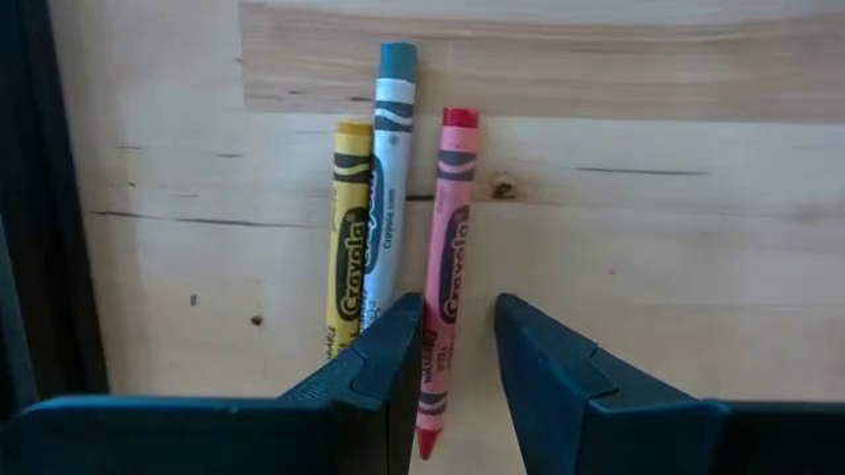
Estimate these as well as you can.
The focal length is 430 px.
Please tell me the depth of the pink crayon at (458, 132) as seen from the camera. Use cm.

9.5 centimetres

the move, not forward, that aims the claw at the pink crayon at (458, 132)? Use cm.

0.3 centimetres left / 4.6 centimetres up

How far must the arm move sideways so the gripper is aligned with the blue crayon at (398, 66)? Use cm.

1.6 centimetres left

Up-down offset from the TCP line to the yellow crayon at (353, 136), per the wrist camera? Use cm.

4.4 centimetres up

What's the sideways correction so the jaws line up with the yellow crayon at (353, 136)? Use cm.

2.7 centimetres left

